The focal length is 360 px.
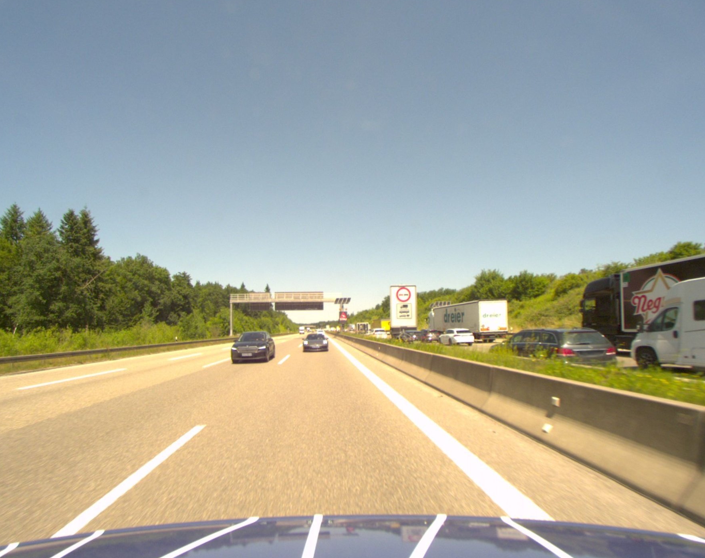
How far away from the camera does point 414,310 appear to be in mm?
17870

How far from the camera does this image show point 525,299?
56024 millimetres

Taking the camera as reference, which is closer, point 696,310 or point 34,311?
point 696,310

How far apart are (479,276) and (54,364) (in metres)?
67.1

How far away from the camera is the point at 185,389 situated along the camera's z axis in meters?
10.3

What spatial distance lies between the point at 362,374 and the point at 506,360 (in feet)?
17.6

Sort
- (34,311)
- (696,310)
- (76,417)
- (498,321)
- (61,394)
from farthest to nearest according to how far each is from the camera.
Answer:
(34,311), (498,321), (696,310), (61,394), (76,417)

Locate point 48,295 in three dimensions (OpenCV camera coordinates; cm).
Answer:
(-4787, 244, 5334)

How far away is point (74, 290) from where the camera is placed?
53.7m

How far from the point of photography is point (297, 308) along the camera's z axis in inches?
2720

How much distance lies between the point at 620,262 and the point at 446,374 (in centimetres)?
4025

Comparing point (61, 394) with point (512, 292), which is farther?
point (512, 292)

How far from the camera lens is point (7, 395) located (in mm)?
9574

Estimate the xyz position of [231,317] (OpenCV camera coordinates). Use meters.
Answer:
(-26.48, 8.36, 76.63)

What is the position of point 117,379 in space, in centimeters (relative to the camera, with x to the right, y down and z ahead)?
(-912, 385, 1293)

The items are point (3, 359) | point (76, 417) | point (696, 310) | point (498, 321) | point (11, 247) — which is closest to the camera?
point (76, 417)

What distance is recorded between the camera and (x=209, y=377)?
13.0 m

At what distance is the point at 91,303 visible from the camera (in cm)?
6050

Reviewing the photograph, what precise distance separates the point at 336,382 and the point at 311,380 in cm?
119

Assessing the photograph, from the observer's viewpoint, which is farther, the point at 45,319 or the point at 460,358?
the point at 45,319

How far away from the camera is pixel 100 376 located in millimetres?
13966

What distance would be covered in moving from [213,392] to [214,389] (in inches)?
27.2

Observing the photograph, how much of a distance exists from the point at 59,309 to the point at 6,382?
164 ft
